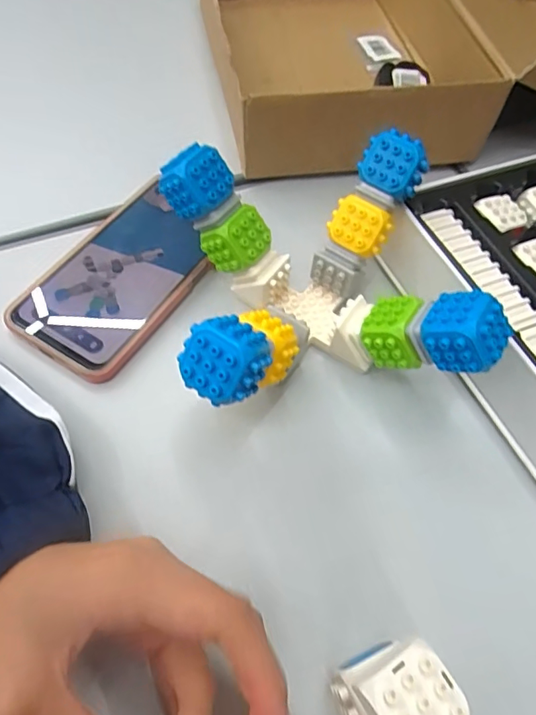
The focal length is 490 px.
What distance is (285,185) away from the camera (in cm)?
40.5

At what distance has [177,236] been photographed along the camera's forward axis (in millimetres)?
343

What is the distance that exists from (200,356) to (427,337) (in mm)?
113

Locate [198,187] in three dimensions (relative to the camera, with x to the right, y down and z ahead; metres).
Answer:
(-0.038, -0.094, 0.272)

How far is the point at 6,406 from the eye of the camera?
25.7cm

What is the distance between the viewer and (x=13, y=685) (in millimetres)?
162

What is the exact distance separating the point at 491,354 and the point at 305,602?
0.15 metres

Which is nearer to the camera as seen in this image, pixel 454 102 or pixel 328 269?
pixel 328 269

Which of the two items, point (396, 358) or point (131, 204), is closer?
point (396, 358)

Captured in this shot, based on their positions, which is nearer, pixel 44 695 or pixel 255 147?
pixel 44 695

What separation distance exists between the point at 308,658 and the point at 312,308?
201mm

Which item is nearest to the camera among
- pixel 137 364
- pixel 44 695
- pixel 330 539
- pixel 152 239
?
pixel 44 695

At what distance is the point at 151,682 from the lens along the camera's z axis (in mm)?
225

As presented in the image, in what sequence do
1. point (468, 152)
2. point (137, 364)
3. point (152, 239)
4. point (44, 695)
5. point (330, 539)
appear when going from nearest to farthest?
point (44, 695) → point (330, 539) → point (137, 364) → point (152, 239) → point (468, 152)

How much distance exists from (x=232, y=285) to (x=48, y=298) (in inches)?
4.66

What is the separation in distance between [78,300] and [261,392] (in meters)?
0.13

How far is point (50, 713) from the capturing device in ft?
0.54

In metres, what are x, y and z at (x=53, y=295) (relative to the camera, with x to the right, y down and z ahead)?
(-0.138, -0.040, 0.315)

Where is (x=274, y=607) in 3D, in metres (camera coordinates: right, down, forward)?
(0.003, 0.125, 0.245)

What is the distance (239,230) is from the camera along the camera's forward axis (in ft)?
0.95

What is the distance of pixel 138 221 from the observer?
35.6 centimetres

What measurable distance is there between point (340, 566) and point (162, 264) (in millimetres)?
220

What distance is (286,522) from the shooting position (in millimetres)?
268
